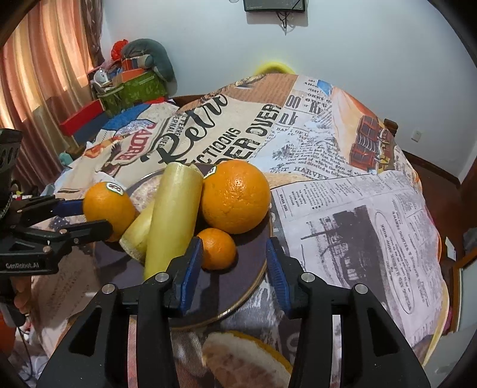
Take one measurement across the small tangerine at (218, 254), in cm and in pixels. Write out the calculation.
True size ≈ 3.5 cm
Endpoints: (214, 228), (221, 270)
Size in the image = √((221 - 214)² + (270 - 228)²) = 43 px
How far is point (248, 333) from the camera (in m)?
0.114
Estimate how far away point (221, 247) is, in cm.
13.9
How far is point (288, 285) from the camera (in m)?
0.075
